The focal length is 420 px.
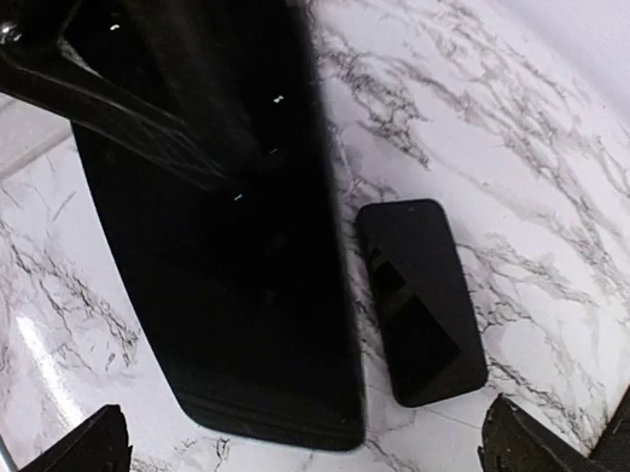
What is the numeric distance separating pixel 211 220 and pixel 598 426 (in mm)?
347

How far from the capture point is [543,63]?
0.455m

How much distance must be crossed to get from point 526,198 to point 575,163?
0.101 metres

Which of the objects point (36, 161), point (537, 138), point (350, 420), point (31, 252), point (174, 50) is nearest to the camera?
point (174, 50)

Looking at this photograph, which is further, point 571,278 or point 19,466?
point 571,278

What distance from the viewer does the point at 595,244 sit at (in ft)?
1.115

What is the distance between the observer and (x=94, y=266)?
0.259 meters

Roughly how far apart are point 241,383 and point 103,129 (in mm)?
82

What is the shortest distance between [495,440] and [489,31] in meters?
0.517

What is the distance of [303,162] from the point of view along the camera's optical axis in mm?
85

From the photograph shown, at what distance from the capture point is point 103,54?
7.6cm

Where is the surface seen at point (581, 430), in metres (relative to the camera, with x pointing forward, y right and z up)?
(0.261, 0.212, -0.156)

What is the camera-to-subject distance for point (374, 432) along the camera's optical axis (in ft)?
0.800

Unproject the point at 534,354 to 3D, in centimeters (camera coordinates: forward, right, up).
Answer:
(28.3, 16.9, -9.2)

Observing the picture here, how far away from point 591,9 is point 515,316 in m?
0.427

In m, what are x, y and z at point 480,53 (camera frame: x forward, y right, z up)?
(0.432, 0.197, 0.212)

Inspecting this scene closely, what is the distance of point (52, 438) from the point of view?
20.5 centimetres

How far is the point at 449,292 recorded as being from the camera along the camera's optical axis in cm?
28.4

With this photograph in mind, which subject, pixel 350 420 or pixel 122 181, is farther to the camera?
pixel 350 420

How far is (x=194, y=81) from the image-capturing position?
0.073m

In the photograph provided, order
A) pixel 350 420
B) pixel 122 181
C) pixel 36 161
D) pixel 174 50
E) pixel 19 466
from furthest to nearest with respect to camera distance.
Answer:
pixel 36 161 → pixel 19 466 → pixel 350 420 → pixel 122 181 → pixel 174 50

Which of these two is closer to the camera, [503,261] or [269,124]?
[269,124]

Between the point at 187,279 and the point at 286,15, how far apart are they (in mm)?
69
